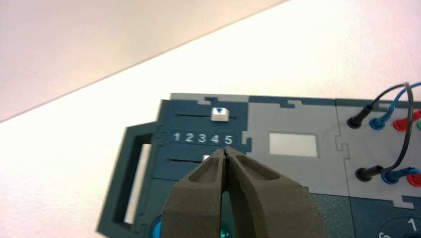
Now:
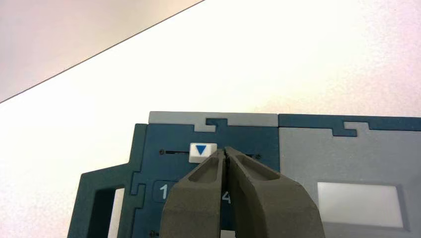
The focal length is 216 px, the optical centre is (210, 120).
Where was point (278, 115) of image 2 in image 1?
[249, 96]
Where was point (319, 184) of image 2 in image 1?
[270, 134]
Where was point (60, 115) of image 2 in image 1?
[101, 106]
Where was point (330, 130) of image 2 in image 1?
[279, 104]
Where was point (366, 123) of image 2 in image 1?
[300, 101]
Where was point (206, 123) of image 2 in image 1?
[205, 100]
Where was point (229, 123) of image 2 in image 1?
[218, 100]
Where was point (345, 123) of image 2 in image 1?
[288, 101]
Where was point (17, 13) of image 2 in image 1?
[89, 36]
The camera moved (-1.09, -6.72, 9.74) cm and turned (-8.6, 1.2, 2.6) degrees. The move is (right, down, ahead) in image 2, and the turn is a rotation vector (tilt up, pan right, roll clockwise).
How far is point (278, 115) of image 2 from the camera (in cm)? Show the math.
Same point in image 1: (249, 96)
Lens distortion: small
Corrected for the turn = (249, 96) rotated by (8.6, -1.2, -2.6) degrees = (244, 61)
Disparity in y = 61 - 115 = -54 px
Pixels from centre = 61 - 120 = -59 px
Depth = (focal length * move down - pixels from centre * move ahead) / disparity = (216 * (-6.72) - (-59) * 9.74) / (-54) = (-1451.52 - (-574.66)) / (-54) = -876.86 / (-54) = 16.2 cm
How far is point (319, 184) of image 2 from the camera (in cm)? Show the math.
Same point in image 1: (270, 134)
Lens distortion: small
Corrected for the turn = (270, 134) rotated by (8.6, -1.2, -2.6) degrees = (265, 99)
Disparity in y = 99 - 184 = -85 px
Pixels from centre = 99 - 120 = -21 px
Depth = (focal length * move down - pixels from centre * move ahead) / disparity = (216 * (-6.72) - (-21) * 9.74) / (-85) = (-1451.52 - (-204.54)) / (-85) = -1246.98 / (-85) = 14.7 cm
